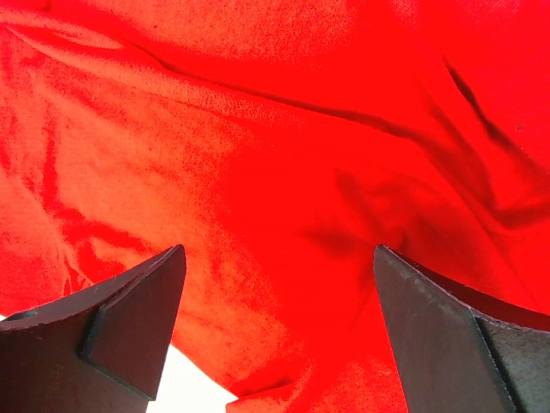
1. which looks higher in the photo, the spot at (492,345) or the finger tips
The finger tips
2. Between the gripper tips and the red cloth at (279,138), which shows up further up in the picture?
The red cloth at (279,138)
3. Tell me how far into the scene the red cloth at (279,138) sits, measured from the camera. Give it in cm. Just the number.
15.9
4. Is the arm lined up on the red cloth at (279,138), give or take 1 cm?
No
